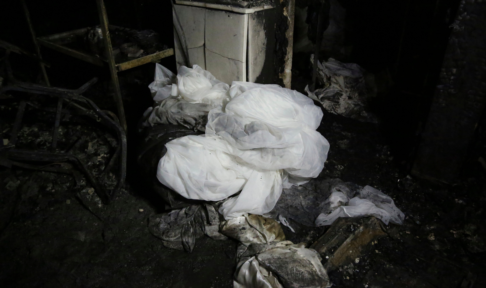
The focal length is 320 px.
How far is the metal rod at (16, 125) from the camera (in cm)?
267.4
